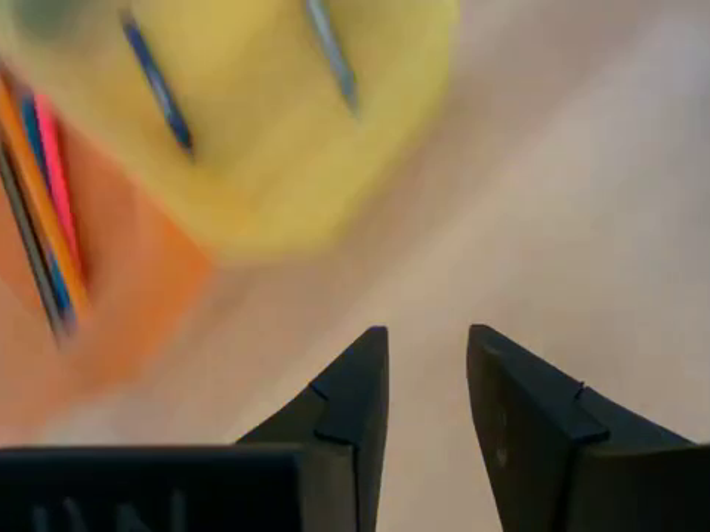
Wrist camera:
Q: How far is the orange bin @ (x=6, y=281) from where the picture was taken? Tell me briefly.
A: Depth: 268 millimeters.
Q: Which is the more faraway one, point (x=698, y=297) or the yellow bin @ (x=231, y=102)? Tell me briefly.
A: That's the yellow bin @ (x=231, y=102).
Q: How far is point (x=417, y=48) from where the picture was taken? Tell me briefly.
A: Close to 219 millimeters.
